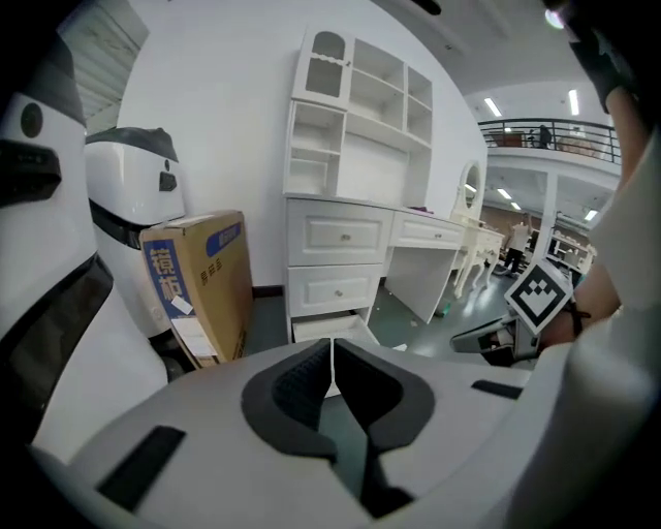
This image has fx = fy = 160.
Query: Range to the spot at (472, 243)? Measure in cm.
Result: 124.4 cm.
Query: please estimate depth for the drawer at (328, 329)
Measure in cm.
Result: 74.2 cm.
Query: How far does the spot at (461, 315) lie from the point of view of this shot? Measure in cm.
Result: 113.1 cm.
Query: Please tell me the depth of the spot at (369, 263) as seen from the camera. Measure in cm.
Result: 60.0 cm.
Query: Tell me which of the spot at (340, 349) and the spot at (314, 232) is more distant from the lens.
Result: The spot at (314, 232).
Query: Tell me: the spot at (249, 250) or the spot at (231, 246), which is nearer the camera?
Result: The spot at (231, 246).
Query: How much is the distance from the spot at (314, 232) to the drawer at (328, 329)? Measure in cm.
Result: 49.1 cm.
